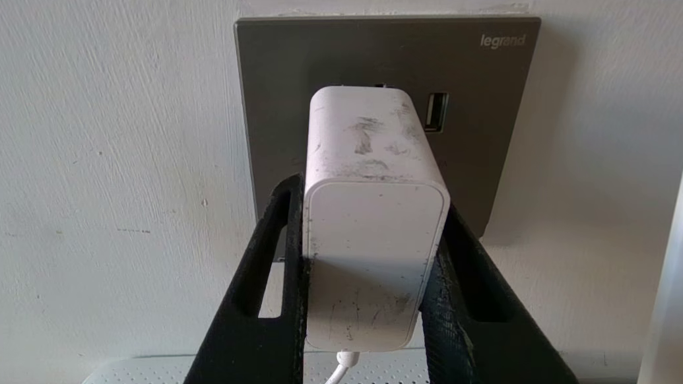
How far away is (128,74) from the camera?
144 millimetres

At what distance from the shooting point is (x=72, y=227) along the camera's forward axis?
6.72 inches

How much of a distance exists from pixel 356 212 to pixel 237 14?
0.283 feet

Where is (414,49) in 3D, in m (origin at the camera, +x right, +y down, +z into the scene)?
(0.022, -0.044, 0.137)

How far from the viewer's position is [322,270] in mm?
100

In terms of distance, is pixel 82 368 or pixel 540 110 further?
pixel 82 368

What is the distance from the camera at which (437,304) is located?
93 mm

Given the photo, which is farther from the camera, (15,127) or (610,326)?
(610,326)

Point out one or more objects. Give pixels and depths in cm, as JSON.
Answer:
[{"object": "wall socket", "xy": [293, 98], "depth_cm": 14.3}, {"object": "adapter", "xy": [373, 229], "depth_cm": 9.4}]

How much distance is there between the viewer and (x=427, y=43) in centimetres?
13.6

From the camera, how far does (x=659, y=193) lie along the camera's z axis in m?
0.190

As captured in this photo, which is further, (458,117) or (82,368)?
(82,368)

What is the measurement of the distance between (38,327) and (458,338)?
0.206m

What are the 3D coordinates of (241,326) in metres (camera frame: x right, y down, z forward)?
(-0.018, 0.024, 0.075)

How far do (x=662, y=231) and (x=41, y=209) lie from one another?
0.271 meters

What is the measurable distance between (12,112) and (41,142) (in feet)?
0.044

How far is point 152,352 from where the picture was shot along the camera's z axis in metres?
0.210

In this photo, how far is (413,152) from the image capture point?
0.099 metres
